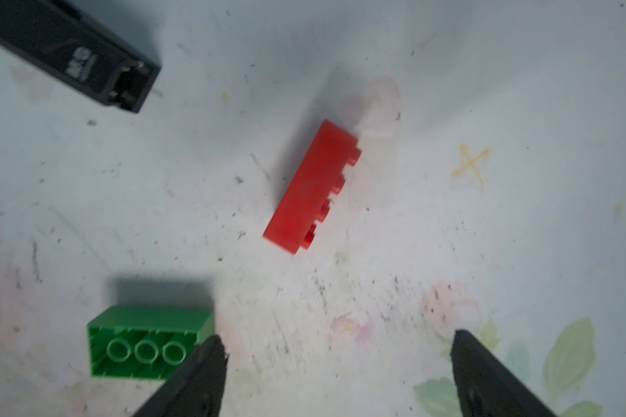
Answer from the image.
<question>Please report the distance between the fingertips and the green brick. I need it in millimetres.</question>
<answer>140</answer>
